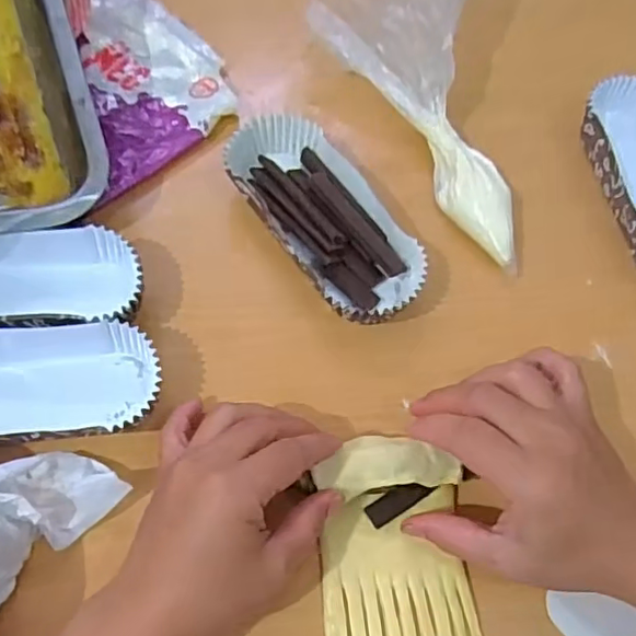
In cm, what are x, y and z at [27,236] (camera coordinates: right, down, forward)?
(-16.5, -4.0, 38.6)

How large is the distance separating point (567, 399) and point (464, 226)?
0.475 ft

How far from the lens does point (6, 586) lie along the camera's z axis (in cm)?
30.0

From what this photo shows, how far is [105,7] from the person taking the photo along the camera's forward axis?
1.658 feet

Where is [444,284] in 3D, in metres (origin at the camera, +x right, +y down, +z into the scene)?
(0.079, -0.016, 0.409)

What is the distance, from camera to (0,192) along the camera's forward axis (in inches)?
16.04

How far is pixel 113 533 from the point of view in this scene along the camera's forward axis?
0.323 metres

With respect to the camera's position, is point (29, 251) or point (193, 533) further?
point (29, 251)

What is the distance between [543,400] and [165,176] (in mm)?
277

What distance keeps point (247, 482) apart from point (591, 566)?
6.28 inches

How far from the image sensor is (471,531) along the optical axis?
29.6cm

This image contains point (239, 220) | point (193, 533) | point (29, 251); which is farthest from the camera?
point (239, 220)

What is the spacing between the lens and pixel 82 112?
16.04 inches

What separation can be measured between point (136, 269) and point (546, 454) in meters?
0.240

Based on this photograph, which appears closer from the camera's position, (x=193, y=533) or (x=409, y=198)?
(x=193, y=533)

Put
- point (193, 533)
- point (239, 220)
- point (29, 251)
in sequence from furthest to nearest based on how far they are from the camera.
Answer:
point (239, 220)
point (29, 251)
point (193, 533)

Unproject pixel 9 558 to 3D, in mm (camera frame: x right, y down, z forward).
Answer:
(-153, 121, 302)

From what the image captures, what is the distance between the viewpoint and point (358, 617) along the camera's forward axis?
0.305 metres

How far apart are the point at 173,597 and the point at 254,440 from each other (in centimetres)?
8.0

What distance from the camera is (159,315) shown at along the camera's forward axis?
1.270 ft

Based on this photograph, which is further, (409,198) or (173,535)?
(409,198)

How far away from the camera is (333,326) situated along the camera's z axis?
1.307ft

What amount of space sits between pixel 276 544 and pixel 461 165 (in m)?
0.264
